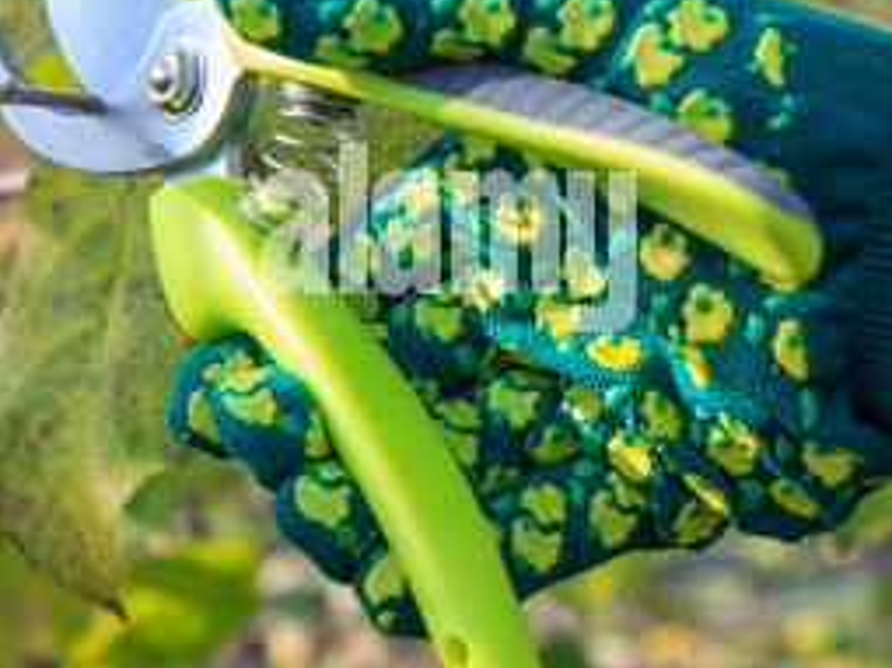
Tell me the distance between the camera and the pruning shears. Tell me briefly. It's 42.6 cm away.
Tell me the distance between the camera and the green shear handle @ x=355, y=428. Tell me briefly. It's 41.6 cm away.
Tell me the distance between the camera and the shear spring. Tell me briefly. It's 46.9 cm away.
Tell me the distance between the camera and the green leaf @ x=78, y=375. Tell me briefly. It's 47.0 cm away.
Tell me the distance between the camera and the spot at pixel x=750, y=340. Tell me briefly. It's 41.3 cm away.
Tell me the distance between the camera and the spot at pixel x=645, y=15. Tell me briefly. It's 41.1 cm away.
